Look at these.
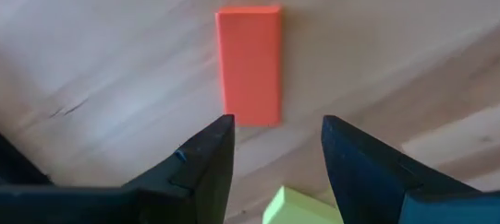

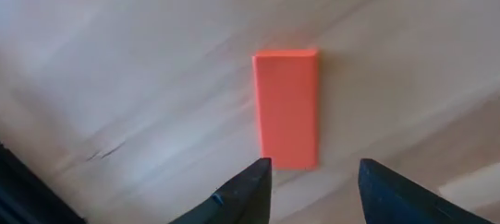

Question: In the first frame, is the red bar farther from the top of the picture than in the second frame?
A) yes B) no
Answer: B

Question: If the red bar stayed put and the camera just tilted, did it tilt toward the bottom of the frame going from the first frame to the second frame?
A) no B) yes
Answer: A

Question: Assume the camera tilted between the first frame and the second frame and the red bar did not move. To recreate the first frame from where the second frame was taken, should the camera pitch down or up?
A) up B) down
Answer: B

